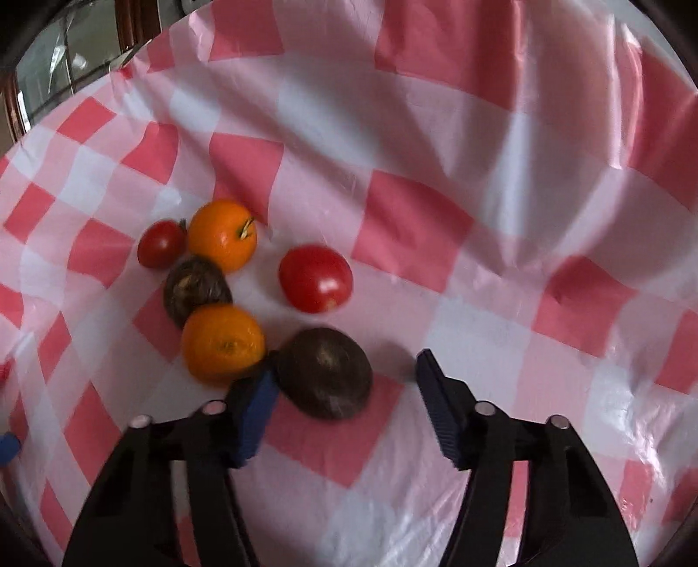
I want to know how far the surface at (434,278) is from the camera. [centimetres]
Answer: I'd estimate 14.5 centimetres.
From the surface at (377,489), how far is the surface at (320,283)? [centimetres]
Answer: About 9.7 centimetres apart.
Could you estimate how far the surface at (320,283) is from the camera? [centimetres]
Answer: Estimated at 12.3 centimetres.
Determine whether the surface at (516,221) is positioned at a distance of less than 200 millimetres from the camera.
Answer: Yes.
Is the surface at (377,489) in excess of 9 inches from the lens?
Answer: No.
